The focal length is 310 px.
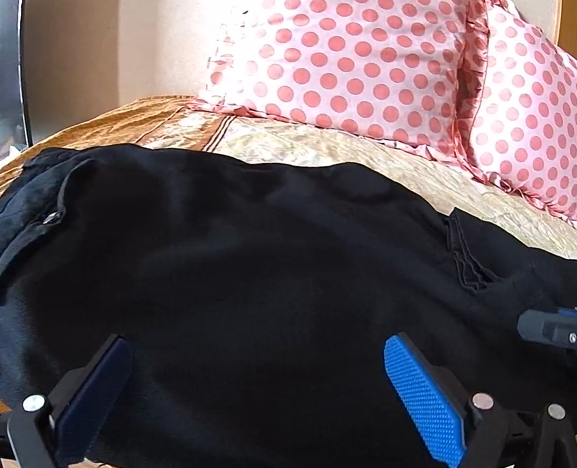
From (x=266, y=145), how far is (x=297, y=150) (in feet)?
0.132

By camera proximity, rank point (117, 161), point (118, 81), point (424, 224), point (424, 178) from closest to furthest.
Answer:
point (117, 161), point (424, 224), point (424, 178), point (118, 81)

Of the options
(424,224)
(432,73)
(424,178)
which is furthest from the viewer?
(432,73)

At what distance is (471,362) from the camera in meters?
0.148

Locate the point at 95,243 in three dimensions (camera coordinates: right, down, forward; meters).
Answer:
(-0.105, 0.004, 0.145)

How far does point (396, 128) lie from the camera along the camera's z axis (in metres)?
0.480

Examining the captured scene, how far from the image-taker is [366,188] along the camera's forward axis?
10.57 inches

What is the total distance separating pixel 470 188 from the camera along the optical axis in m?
0.422

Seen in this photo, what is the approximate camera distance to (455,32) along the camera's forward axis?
0.419 m

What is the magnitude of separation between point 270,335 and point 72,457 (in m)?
0.106

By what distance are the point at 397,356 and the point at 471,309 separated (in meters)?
0.118

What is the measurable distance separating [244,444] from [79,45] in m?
0.877

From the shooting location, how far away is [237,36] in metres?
0.494

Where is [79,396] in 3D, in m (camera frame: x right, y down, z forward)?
(-0.056, 0.044, 0.060)

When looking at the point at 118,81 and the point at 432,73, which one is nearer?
the point at 432,73

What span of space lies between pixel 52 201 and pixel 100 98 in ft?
2.168

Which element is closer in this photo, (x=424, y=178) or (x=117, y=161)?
(x=117, y=161)

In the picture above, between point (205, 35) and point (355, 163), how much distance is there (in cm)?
49.8

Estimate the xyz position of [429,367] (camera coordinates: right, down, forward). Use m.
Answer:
(0.046, 0.042, 0.085)

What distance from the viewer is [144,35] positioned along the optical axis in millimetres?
544

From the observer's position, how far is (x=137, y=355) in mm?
113

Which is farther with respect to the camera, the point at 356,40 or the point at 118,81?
the point at 118,81

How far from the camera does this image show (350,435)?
108 millimetres
